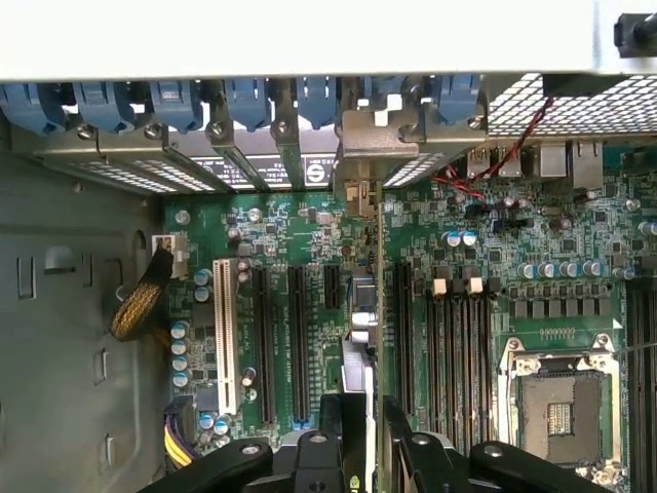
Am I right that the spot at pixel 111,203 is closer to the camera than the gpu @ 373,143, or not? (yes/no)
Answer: No.
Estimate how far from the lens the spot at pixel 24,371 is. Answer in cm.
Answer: It's about 12.9 cm away.
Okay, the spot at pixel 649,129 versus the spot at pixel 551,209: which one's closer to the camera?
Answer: I'd say the spot at pixel 649,129.
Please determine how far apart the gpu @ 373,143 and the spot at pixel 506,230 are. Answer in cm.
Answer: It's about 15.0 cm.
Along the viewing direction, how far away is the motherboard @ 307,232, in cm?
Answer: Roughly 23.8 cm from the viewpoint.
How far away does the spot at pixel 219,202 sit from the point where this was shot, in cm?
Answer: 23.7 cm, roughly.
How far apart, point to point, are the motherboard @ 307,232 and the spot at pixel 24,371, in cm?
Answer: Approximately 14.8 cm.
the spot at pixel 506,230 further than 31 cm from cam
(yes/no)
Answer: No.
